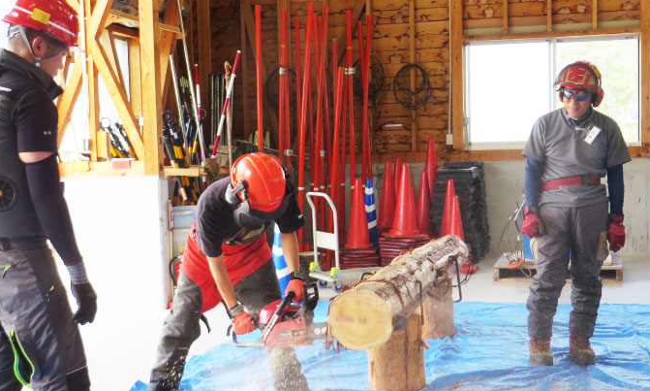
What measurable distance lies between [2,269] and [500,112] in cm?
837

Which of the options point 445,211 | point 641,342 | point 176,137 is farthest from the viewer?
point 445,211

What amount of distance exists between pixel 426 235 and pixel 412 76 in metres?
2.45

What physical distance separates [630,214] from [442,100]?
303 centimetres

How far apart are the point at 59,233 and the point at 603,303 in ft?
18.0

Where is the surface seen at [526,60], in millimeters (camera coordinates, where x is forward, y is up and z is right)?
(9841, 1901, 2844)

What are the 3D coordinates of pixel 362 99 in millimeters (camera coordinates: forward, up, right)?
(10080, 1393, 547)

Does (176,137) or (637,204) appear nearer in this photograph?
(176,137)

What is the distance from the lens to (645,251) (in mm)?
9565

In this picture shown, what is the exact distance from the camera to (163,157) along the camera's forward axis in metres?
6.71

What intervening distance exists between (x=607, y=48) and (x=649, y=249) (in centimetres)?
283

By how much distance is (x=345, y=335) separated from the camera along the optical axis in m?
3.63

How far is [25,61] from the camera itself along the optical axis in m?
2.70

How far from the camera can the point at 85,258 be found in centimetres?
676

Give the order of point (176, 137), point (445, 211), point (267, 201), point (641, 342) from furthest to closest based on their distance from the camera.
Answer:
point (445, 211) > point (176, 137) > point (641, 342) > point (267, 201)

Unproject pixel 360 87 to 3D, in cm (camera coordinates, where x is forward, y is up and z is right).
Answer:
(1002, 155, 52)

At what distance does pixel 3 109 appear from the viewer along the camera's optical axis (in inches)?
101

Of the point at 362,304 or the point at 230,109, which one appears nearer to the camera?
the point at 362,304

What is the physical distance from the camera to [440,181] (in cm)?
904

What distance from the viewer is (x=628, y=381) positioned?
4.41 m

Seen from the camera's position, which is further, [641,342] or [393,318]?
[641,342]

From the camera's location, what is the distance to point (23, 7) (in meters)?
2.73

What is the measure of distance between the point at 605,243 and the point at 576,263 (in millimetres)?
244
